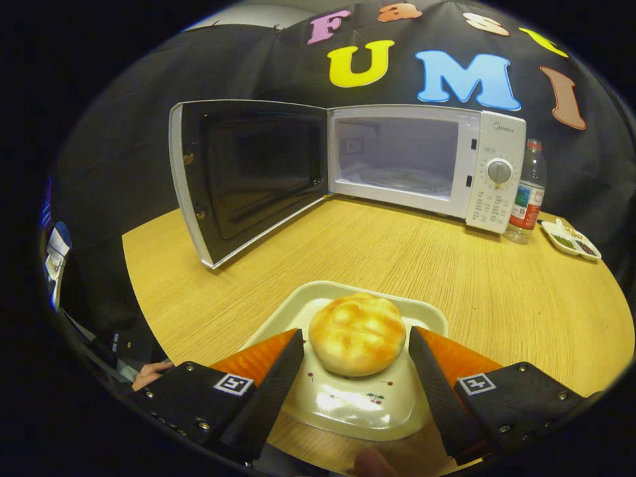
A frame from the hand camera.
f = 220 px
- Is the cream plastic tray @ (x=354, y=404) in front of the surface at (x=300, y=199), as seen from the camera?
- Yes
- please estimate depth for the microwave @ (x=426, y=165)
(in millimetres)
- Approx. 389 millimetres
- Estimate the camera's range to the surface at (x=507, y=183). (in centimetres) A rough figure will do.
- Approx. 23 centimetres
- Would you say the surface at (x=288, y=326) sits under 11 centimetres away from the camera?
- No
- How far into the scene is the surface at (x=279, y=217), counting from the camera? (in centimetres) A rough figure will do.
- Approx. 38 centimetres
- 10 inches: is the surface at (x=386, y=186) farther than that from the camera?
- Yes
